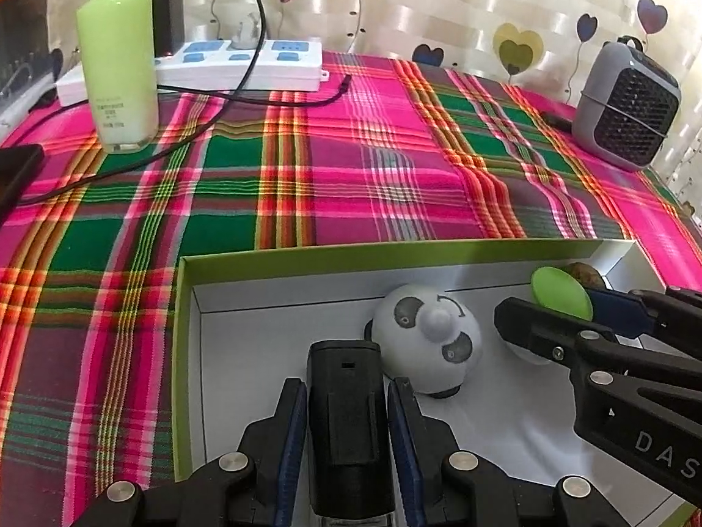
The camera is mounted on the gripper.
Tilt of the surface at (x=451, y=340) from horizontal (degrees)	23
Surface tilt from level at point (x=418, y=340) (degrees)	31
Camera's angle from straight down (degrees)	41
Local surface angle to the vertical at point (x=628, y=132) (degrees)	6
